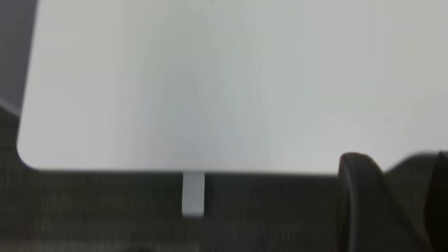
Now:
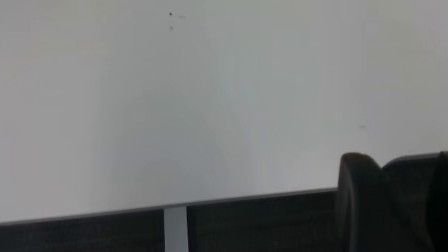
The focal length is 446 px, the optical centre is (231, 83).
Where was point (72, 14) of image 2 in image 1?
out of view
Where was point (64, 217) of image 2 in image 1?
[101, 169]
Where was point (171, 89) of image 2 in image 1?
[206, 60]
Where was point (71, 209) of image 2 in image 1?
[107, 162]
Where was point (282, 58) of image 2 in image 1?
[318, 39]
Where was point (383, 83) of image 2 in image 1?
[415, 75]
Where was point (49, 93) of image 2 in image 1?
[92, 52]
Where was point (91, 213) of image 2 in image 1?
[125, 168]
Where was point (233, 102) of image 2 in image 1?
[265, 79]
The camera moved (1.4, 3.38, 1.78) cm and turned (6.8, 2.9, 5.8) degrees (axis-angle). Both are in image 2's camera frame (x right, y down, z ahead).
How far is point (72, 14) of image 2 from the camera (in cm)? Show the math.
Match in image 1: out of view, so can't triangulate
Depth by eye ≈ 57.6 cm
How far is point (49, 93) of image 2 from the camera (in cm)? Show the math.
Match in image 1: (92, 52)
Lens distortion: small
With the camera's turn undone = (92, 52) rotated by (-6.8, -2.9, -5.8) degrees = (67, 120)
Disparity in y = 120 − 93 = 27 px
Pixels from centre = 120 − 83 = 37 px
Depth = (focal length × move down − pixels from centre × move ahead) / disparity = (446 × 3.38 − 37 × 1.78) / 27 = (1507.48 − 65.86) / 27 = 1441.62 / 27 = 53.4 cm
